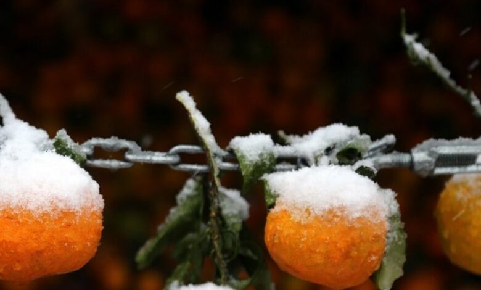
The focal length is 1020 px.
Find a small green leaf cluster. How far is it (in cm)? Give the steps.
Location: (68, 147)
Edges: (55, 135), (84, 163)
Size in the image = √((84 − 55)² + (163 − 135)²) = 40 px
True size ≈ 2.2 cm
Depth = focal length × true size / size in the image = 1020 × 2.2 / 40 = 56.1 cm
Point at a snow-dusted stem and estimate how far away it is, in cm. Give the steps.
Location: (213, 178)
Edges: (187, 92), (226, 283)
Size in the image = √((226 − 187)² + (283 − 92)²) = 195 px
True size ≈ 10.7 cm
Depth = focal length × true size / size in the image = 1020 × 10.7 / 195 = 56.0 cm
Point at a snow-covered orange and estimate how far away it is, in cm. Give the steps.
Location: (326, 247)
Edges: (264, 239), (383, 254)
Size in the image = √((383 − 264)² + (254 − 239)²) = 120 px
True size ≈ 6.3 cm
Depth = focal length × true size / size in the image = 1020 × 6.3 / 120 = 53.5 cm
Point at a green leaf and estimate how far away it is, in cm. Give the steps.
Location: (175, 222)
Edges: (139, 268), (201, 182)
Size in the image = √((201 − 139)² + (268 − 182)²) = 106 px
True size ≈ 6.5 cm
Depth = focal length × true size / size in the image = 1020 × 6.5 / 106 = 62.5 cm
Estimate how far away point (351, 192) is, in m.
0.542
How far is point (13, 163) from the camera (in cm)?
54.3
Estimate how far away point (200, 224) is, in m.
0.620
